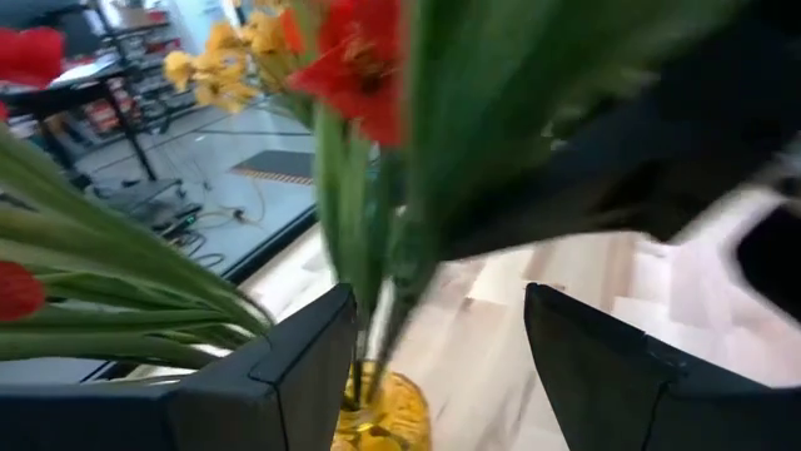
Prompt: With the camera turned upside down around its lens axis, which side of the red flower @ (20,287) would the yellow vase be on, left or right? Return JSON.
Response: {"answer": "left"}

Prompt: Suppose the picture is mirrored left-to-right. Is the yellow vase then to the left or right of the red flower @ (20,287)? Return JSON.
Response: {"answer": "left"}

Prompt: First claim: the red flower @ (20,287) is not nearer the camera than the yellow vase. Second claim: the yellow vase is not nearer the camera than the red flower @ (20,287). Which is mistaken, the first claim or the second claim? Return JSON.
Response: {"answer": "the first claim"}

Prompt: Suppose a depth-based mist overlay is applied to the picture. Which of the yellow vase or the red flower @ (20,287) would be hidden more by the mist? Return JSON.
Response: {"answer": "the yellow vase"}

